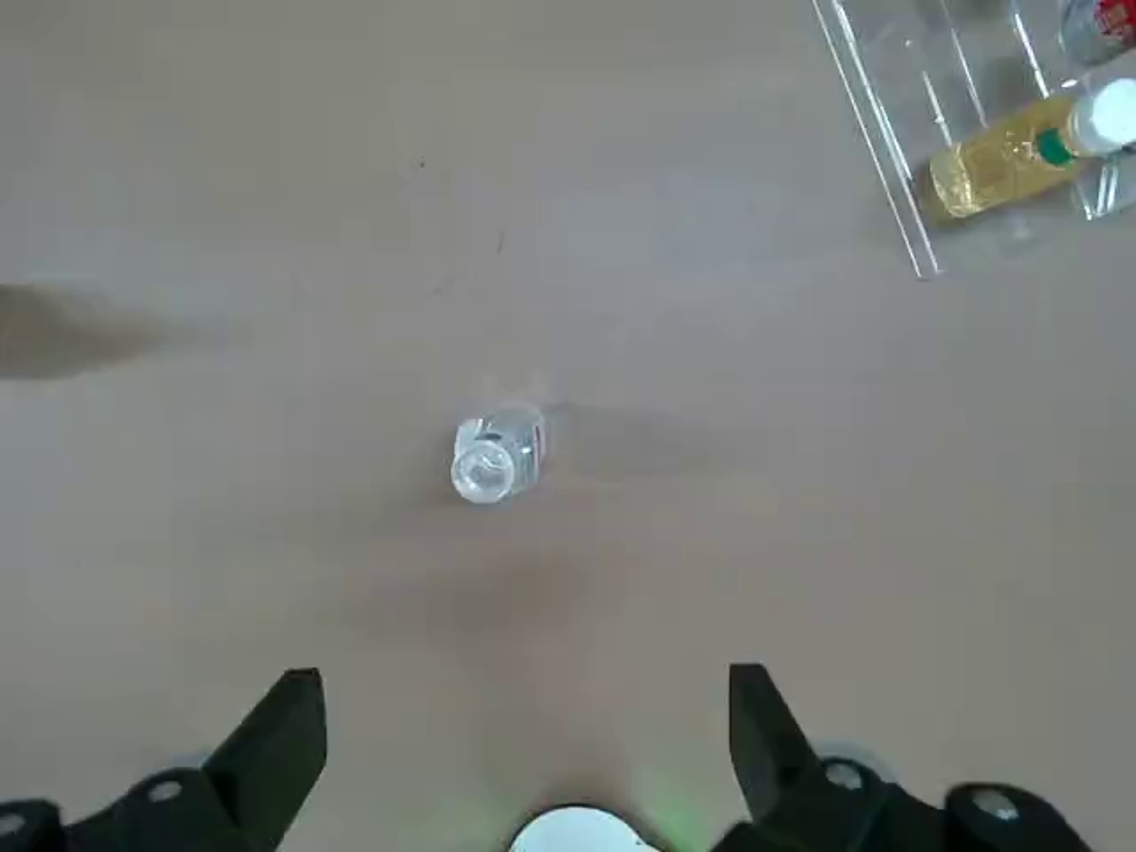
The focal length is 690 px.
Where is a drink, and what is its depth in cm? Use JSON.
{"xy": [1039, 149], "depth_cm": 47.7}
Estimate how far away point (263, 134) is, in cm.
61.8
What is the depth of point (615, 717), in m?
0.677
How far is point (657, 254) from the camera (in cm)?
61.8
